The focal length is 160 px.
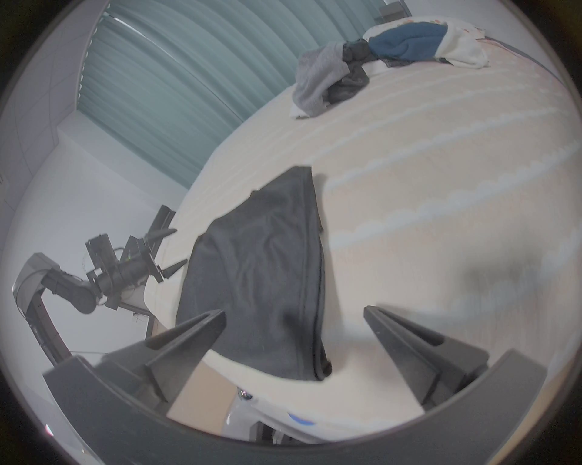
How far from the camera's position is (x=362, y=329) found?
3.72 inches

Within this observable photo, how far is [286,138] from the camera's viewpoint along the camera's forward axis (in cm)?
33.1

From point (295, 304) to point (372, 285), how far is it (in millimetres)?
63

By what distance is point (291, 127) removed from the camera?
0.350 metres

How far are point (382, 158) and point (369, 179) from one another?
0.108 ft

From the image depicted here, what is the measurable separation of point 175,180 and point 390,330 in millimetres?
2973

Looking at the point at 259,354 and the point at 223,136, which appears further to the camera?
the point at 223,136

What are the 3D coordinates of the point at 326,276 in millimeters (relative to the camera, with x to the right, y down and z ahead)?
(31, 37, 132)

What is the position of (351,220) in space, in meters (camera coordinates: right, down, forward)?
(0.057, -0.012, 0.142)

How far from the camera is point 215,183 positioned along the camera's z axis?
1.794ft

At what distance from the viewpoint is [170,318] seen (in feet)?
1.006

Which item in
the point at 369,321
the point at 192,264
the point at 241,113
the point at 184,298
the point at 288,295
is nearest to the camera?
the point at 369,321

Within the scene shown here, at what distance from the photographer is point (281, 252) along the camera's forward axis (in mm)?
162

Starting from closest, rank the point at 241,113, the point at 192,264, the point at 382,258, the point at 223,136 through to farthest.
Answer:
the point at 382,258
the point at 192,264
the point at 241,113
the point at 223,136

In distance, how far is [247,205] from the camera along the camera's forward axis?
24.6 cm

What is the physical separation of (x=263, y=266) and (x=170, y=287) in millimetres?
418

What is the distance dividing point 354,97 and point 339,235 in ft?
1.036

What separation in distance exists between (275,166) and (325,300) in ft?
0.844

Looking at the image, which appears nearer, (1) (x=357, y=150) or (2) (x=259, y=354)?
(2) (x=259, y=354)

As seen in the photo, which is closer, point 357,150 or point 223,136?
point 357,150

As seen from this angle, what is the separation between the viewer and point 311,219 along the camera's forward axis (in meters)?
0.158

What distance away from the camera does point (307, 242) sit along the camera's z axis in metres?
0.149

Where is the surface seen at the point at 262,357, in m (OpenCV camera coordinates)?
(-0.026, 0.111, 0.117)
